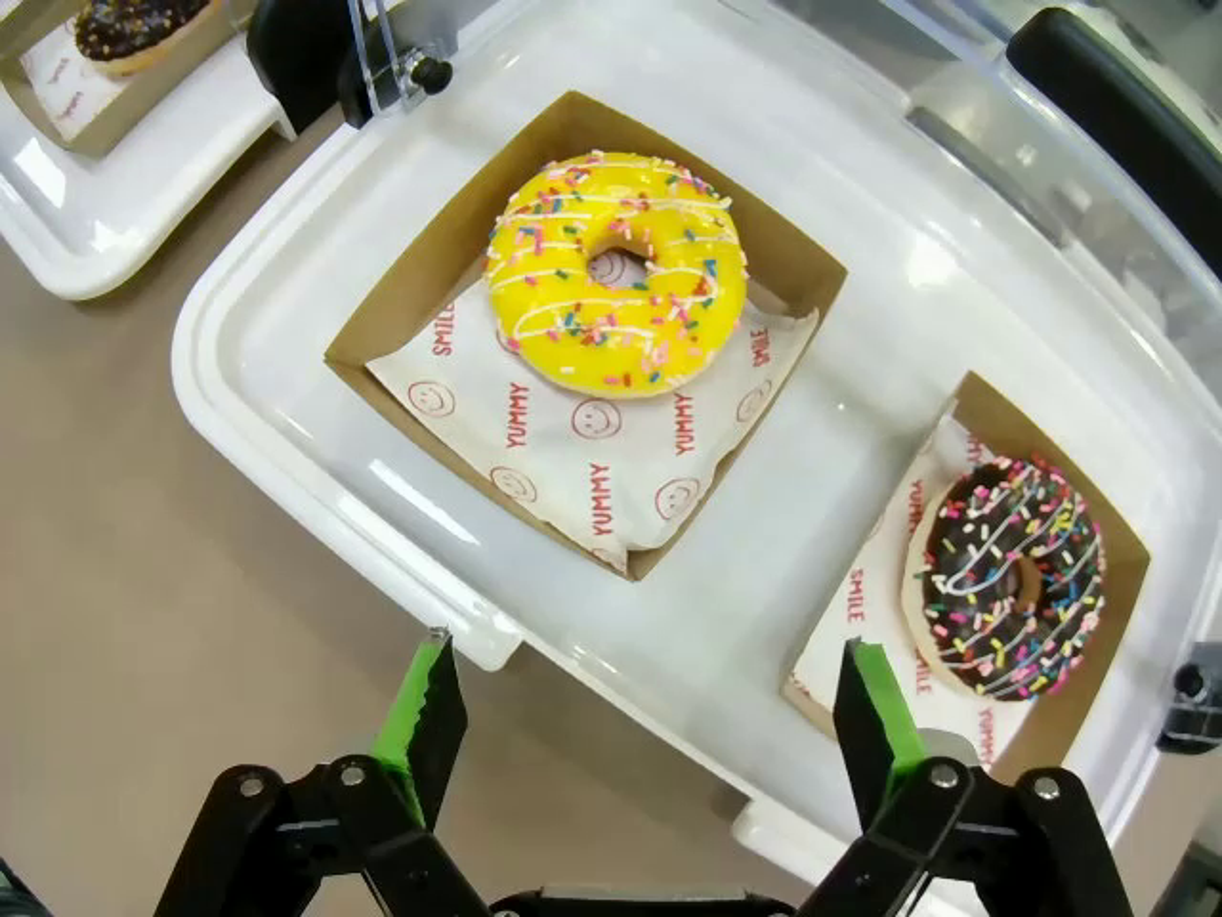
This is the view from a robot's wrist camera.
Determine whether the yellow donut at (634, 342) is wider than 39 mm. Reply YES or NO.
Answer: YES
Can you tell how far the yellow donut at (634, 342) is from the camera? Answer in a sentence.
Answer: Measured from the camera, the yellow donut at (634, 342) is 222 mm away.
